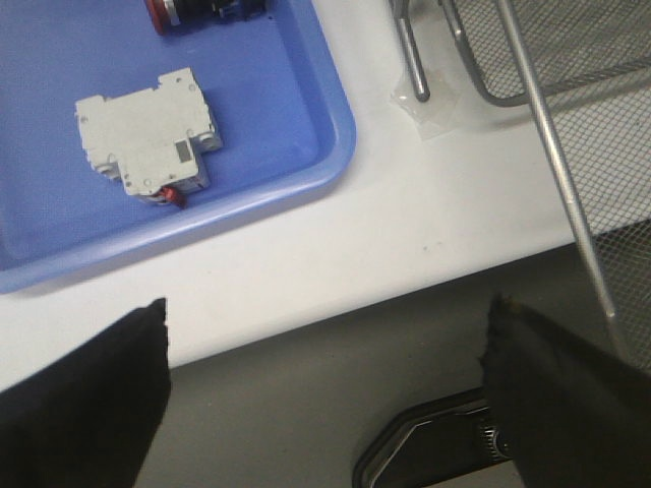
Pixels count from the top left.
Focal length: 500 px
If I drew a straight line from point (329, 446) to point (261, 142), how long would it be, in centimeters? Answer in JSON. -> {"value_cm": 84.6}
Tell me the distance from the viewpoint to point (50, 300). (in centimeters) Answer in JSON. -> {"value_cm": 32.3}
Give me the depth of point (261, 142). (in centimeters) Answer in JSON. -> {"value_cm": 33.8}
Do you think point (329, 446) or point (111, 162) is closer to the camera? Answer in JSON. -> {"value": "point (111, 162)"}
Point (392, 266) and point (347, 351): which one is nearer to the camera? Answer in JSON. -> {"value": "point (392, 266)"}
Along the viewing direction, how far away is point (203, 401), in centimeters? Answer in JSON. -> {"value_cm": 103.0}
How far are point (392, 266) and point (347, 351) from each other, in centimeters? Answer in JSON. -> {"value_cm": 74.8}
